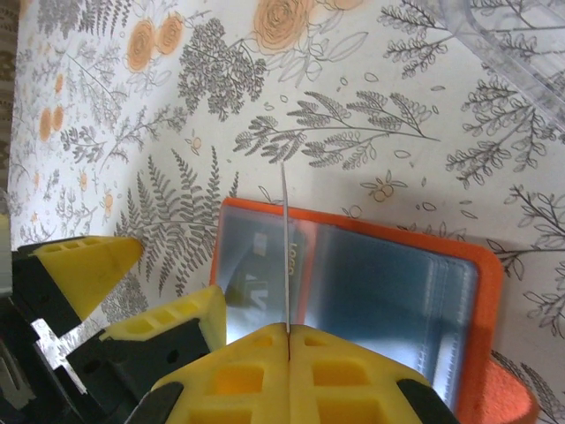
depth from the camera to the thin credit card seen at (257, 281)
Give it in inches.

About 6.7 in.

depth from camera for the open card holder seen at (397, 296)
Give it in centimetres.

About 12.4 cm.

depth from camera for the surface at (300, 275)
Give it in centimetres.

About 15.4 cm.

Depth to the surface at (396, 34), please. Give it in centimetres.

About 14.1 cm.

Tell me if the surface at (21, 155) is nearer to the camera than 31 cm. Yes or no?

No.

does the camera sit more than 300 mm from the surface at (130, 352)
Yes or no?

No.

